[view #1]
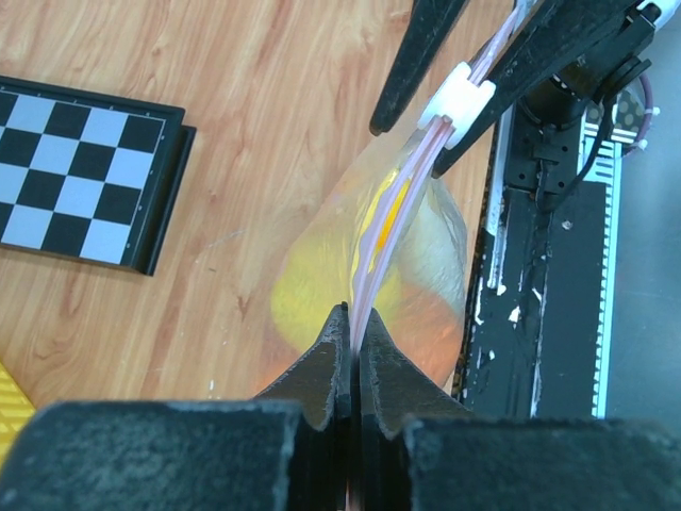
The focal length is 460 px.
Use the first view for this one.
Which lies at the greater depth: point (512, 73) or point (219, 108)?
point (219, 108)
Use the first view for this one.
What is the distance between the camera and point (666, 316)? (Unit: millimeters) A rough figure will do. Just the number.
420
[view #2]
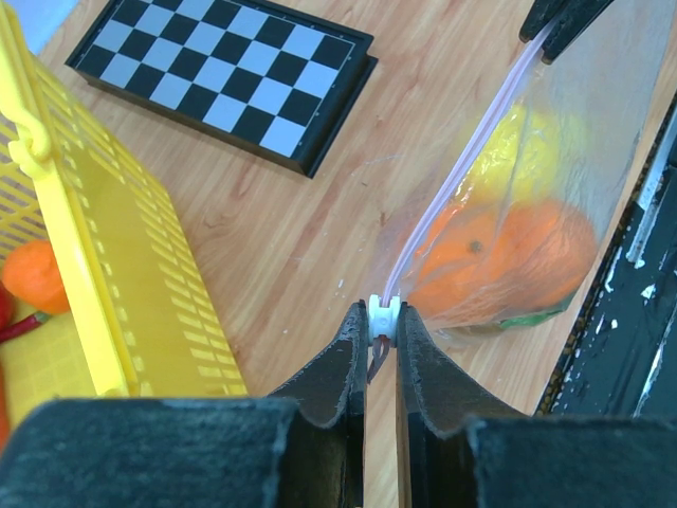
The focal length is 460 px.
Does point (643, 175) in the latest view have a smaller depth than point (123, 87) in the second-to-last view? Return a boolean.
True
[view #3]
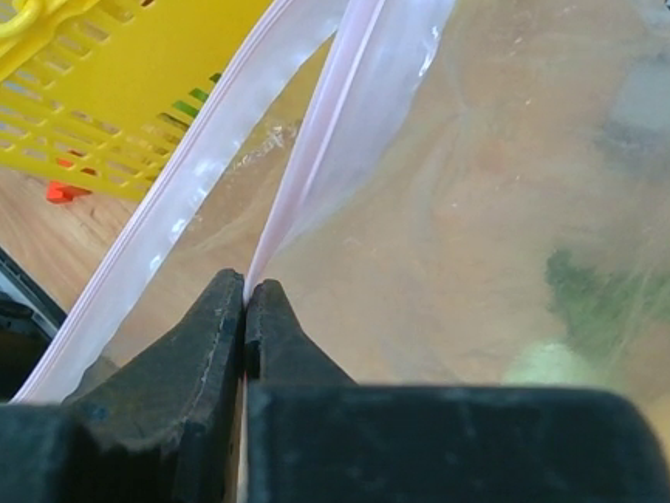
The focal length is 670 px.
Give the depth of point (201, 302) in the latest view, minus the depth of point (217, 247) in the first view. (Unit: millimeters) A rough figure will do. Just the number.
-323
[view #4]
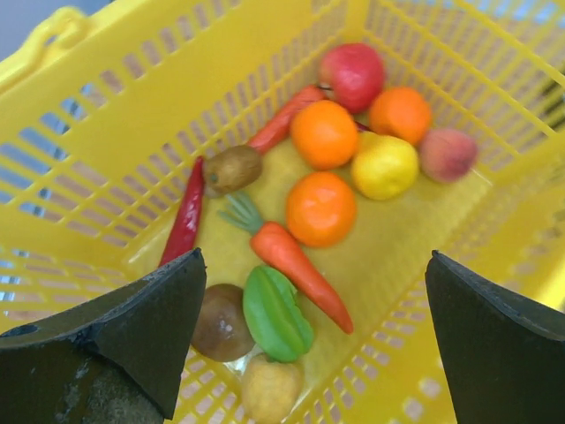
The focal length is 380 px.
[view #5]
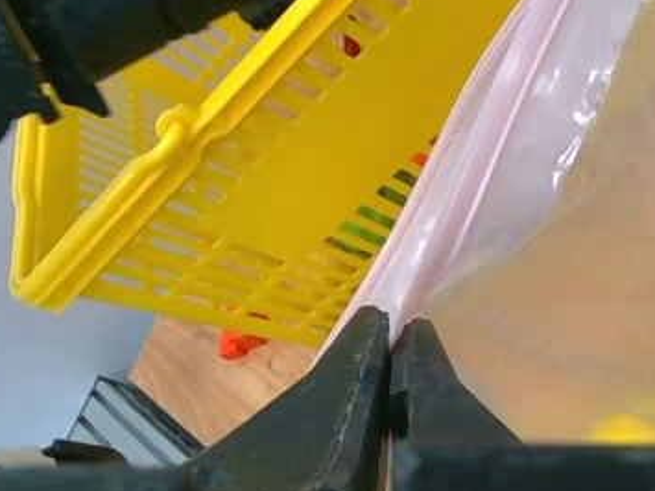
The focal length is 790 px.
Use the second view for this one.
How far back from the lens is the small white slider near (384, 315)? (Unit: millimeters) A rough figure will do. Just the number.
130
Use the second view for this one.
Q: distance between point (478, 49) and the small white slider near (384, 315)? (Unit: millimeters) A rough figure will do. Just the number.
453
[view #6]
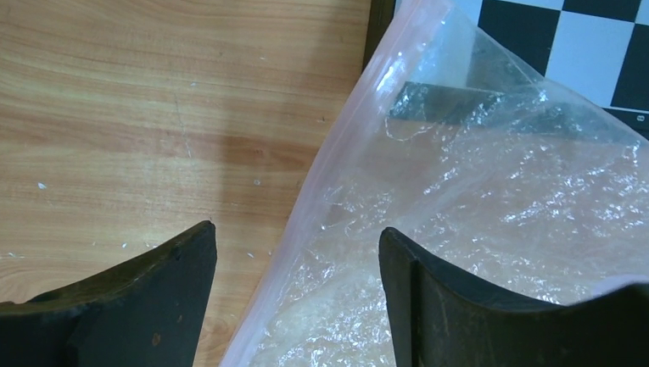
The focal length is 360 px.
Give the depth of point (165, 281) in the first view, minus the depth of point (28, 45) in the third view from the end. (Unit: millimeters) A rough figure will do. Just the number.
207
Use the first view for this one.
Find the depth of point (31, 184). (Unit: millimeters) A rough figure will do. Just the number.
423
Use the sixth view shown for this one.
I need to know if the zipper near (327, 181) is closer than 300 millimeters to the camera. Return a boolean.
True
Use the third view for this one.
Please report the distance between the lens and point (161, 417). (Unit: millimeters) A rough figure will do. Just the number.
73
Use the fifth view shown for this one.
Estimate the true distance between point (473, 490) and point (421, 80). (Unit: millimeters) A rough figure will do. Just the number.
398
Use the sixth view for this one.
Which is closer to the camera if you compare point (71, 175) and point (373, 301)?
point (71, 175)
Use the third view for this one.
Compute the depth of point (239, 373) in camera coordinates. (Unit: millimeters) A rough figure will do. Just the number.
106
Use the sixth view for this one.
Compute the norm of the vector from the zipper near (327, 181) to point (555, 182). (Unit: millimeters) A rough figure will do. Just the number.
118
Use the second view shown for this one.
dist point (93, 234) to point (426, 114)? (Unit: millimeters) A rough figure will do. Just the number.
334
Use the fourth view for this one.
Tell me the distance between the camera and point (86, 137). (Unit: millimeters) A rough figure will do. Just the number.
290
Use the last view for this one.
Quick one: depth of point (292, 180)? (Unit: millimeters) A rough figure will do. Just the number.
189
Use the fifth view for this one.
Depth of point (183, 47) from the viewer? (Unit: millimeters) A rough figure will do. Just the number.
681
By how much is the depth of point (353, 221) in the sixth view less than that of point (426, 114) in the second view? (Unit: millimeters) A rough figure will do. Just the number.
284
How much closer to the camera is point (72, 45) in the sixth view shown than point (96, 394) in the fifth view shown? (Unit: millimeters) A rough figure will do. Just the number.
714
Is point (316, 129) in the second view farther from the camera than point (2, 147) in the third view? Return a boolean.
True
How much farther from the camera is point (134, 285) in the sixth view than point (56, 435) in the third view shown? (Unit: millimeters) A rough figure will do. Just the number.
46
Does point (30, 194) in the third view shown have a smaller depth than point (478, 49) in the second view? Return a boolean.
False
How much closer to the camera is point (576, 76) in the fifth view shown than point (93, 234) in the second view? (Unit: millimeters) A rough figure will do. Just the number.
157
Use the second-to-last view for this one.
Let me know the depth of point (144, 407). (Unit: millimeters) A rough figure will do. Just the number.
796
